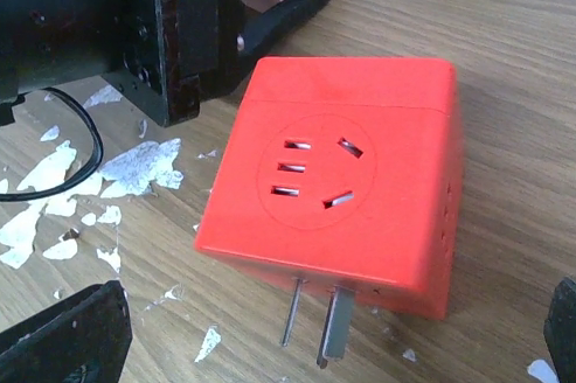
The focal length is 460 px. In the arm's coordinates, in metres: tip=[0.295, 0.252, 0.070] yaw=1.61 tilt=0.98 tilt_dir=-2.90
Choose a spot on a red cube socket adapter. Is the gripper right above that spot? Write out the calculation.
Red cube socket adapter: pixel (341, 181)
Where the gripper would land: (392, 341)
Gap right in the image ≈ 0.001 m
Gap up in the image ≈ 0.029 m
Image right, in the arm's axes = (cos(yaw), sin(yaw)) = (cos(1.61), sin(1.61)) = (-0.039, 0.999)
Image up, in the arm's axes = (-sin(yaw), cos(yaw)) = (-0.999, -0.039)
Move = gap right · image right + gap up · image up = 0.001 · (-0.039, 0.999) + 0.029 · (-0.999, -0.039) = (-0.029, 0.000) m
Target = tip + move = (0.295, 0.252) + (-0.029, 0.000) = (0.266, 0.252) m
Distance to move = √((-0.029)² + 0.000²) = 0.029 m
Lined up (within 0.02 m)? 0.029 ≥ 0.02, so no
